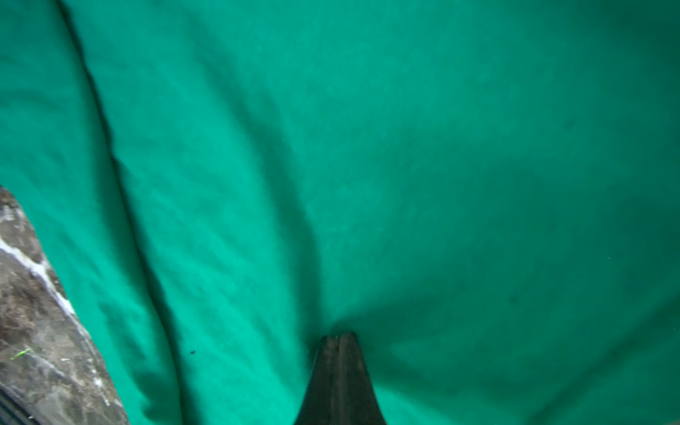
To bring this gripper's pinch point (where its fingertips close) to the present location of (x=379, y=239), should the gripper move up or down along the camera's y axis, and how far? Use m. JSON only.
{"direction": "up", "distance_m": 0.042}

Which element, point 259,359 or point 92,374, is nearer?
point 259,359

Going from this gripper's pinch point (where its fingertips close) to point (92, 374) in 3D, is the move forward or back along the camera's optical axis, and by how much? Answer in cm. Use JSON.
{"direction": "forward", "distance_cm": 6.6}

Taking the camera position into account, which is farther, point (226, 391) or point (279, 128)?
point (226, 391)

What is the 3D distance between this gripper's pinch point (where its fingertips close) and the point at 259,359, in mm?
37

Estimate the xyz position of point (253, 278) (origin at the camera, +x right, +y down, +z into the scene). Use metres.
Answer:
(-0.034, 0.025, 0.094)

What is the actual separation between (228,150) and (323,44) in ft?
0.142

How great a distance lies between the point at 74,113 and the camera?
0.088 meters

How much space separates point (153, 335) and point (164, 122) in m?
0.092

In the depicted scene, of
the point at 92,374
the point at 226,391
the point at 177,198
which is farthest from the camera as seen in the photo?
the point at 92,374

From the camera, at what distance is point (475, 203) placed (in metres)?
0.074

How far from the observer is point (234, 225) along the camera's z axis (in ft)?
0.294

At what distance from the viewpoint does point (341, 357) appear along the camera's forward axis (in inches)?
3.14

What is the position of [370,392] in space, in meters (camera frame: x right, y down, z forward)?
(0.009, 0.047, 0.066)

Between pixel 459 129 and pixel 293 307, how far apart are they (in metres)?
0.081

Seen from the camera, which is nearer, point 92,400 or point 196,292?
point 196,292

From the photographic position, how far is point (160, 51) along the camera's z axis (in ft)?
0.258

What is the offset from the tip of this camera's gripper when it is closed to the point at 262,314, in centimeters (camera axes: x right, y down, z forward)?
(-3.2, -1.2, 0.1)

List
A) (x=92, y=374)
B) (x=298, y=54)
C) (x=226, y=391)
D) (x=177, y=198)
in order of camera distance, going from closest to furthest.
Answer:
(x=298, y=54) → (x=177, y=198) → (x=226, y=391) → (x=92, y=374)

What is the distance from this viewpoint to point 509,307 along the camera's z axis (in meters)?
0.083

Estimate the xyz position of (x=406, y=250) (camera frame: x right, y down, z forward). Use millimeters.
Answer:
(23, 13, 82)

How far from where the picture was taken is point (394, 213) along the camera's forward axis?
0.078 m

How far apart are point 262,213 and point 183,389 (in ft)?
0.365

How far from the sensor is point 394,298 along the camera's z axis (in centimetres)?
8.7

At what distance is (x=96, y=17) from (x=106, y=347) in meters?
0.133

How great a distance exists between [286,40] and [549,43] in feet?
0.229

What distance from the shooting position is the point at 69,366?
169 millimetres
